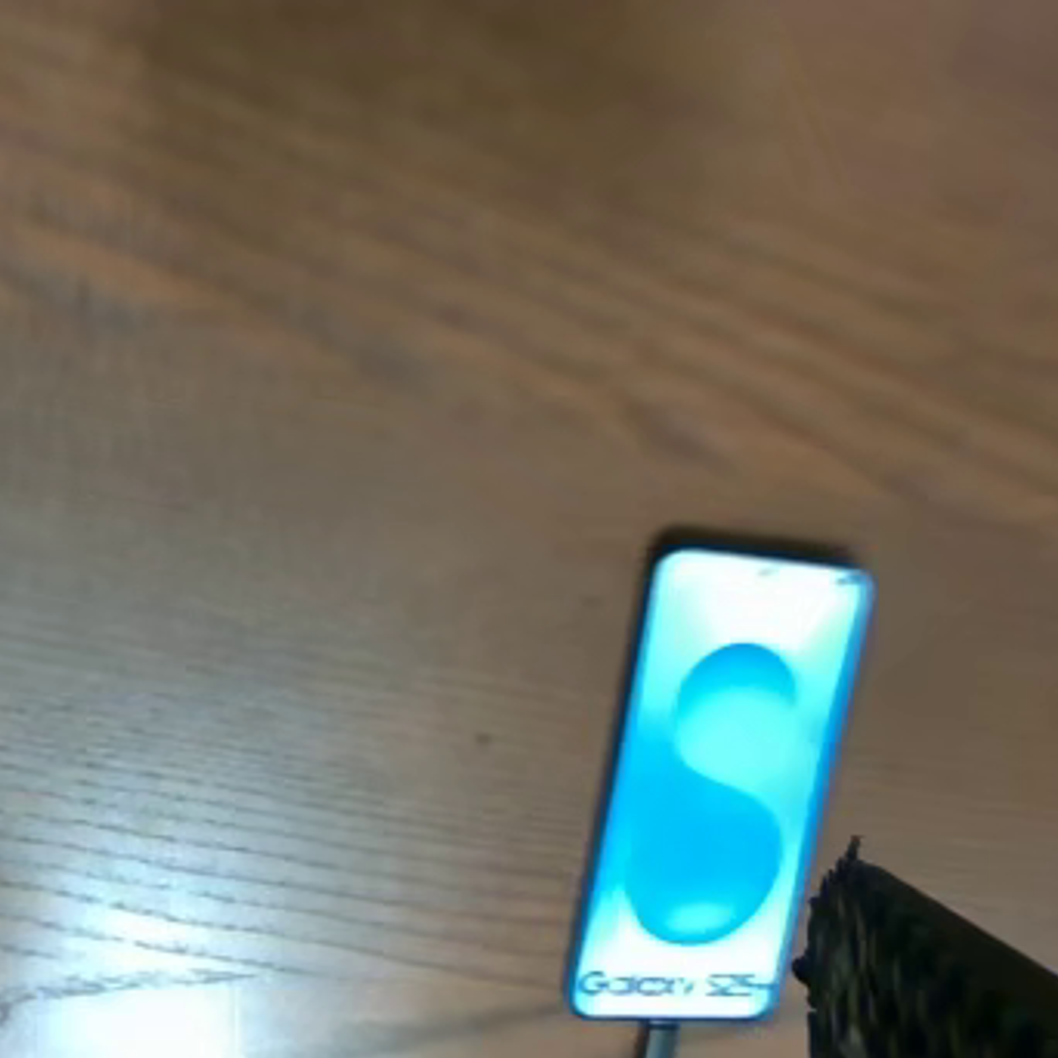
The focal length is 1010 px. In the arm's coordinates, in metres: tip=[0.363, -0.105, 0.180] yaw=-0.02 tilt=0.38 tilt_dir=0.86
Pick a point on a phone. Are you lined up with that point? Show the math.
Phone: at (759, 604)
Where the gripper would land: (218, 567)
Offset right in the image ≈ 0.161 m
Offset up in the image ≈ -0.015 m
Image right, in the arm's axes = (cos(yaw), sin(yaw)) = (cos(-0.02), sin(-0.02)) = (1.000, -0.020)
Image up, in the arm's axes = (-sin(yaw), cos(yaw)) = (0.020, 1.000)
Move = offset right · image right + offset up · image up = 0.161 · (1.000, -0.020) + (-0.015) · (0.020, 1.000) = (0.161, -0.018) m
New position = tip + move = (0.363, -0.105) + (0.161, -0.018) = (0.524, -0.123) m
Distance to move = √(0.161² + (-0.018)²) = 0.162 m
Lined up (within 0.02 m)? 0.162 ≥ 0.02, so no
